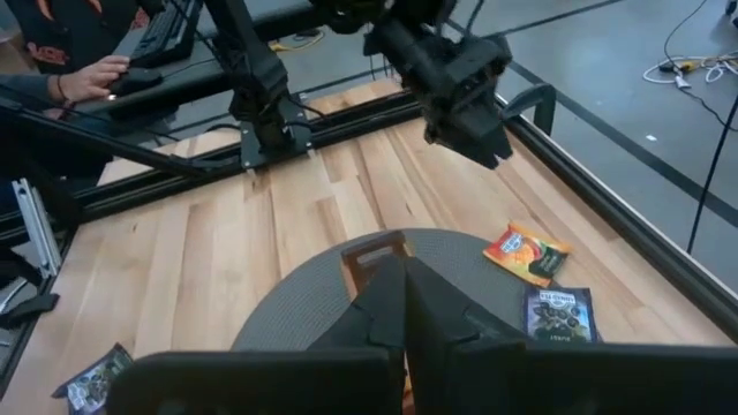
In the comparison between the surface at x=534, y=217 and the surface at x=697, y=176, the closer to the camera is the surface at x=534, y=217.
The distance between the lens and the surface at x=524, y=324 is 366 millimeters.
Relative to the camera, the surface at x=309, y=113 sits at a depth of 729 millimeters.
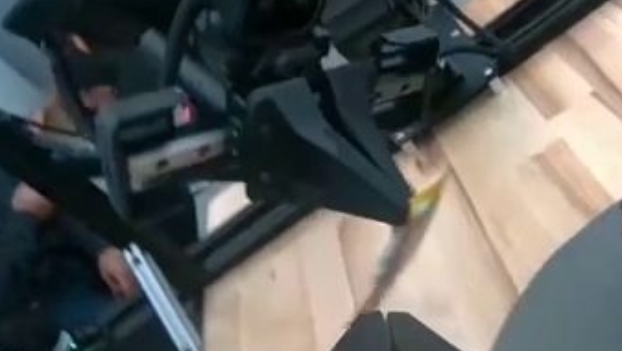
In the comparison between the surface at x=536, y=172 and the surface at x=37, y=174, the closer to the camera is the surface at x=536, y=172.
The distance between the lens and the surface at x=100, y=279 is 1548 millimeters.
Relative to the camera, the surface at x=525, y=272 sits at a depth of 442 millimeters.
